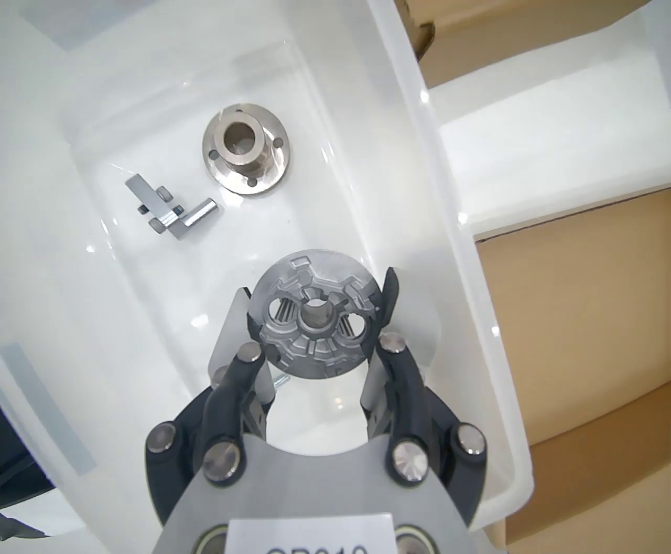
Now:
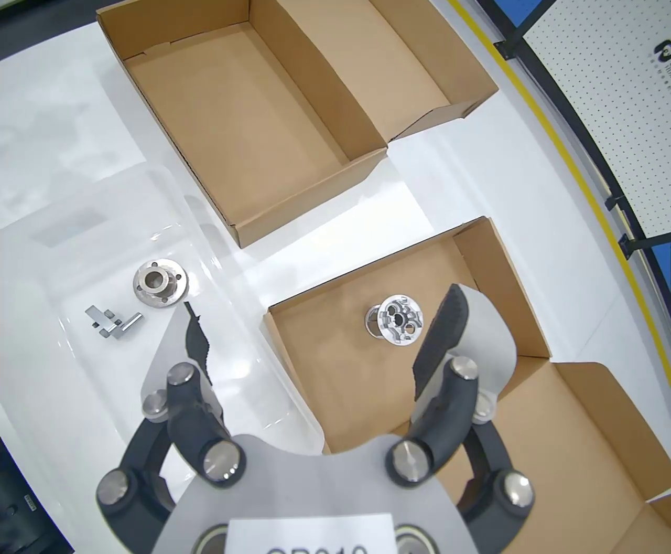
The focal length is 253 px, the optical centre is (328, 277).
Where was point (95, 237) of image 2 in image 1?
[142, 58]
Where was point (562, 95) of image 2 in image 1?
out of view
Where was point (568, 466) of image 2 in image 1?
out of view
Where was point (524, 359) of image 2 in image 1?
out of view
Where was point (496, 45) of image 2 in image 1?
out of view
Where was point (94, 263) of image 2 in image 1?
[140, 103]
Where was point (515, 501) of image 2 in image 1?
on the gripper
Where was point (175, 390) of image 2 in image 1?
on the gripper
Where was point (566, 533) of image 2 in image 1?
out of view
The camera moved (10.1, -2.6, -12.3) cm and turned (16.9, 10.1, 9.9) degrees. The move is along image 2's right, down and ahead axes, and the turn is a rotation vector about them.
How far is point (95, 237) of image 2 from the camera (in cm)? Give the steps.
In image 1: (142, 58)
Lens distortion: too large to triangulate
Estimated depth ≈ 27.9 cm
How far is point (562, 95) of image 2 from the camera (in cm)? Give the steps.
In image 1: out of view, so can't triangulate
Estimated depth ≈ 122.6 cm
